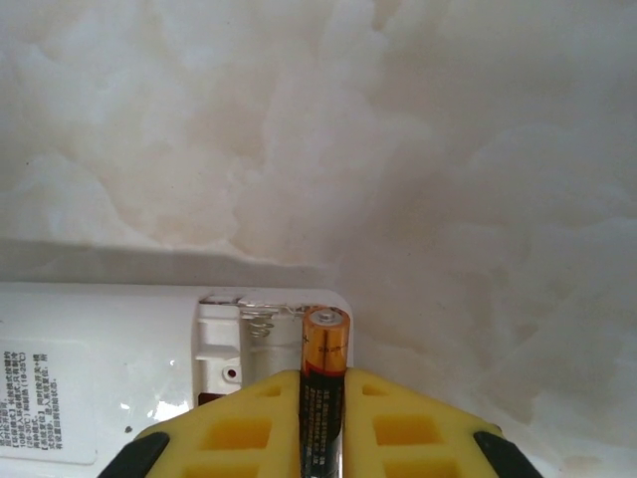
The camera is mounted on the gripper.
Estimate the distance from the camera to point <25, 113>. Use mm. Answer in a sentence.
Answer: Point <25, 113> sits about 111 mm away.
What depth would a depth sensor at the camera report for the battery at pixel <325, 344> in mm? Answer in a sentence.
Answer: It's roughly 83 mm from the lens.
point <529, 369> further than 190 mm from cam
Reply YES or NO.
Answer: NO.
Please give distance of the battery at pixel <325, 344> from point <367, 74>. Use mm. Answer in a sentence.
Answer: My estimate is 64 mm.
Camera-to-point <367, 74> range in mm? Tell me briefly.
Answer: About 94 mm from the camera.
